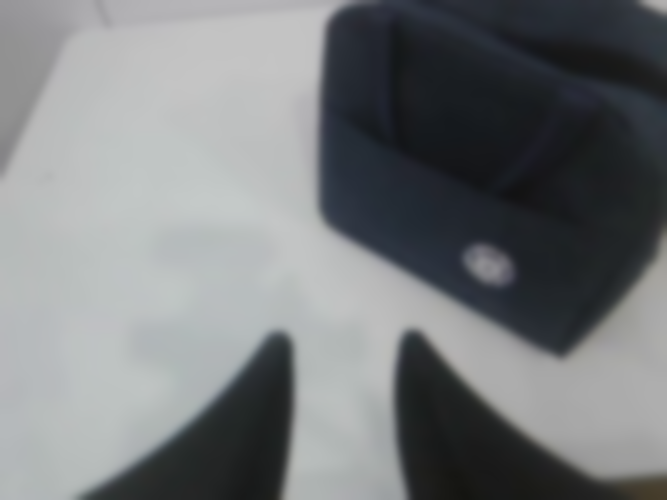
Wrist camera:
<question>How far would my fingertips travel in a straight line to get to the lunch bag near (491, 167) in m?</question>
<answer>0.194 m</answer>
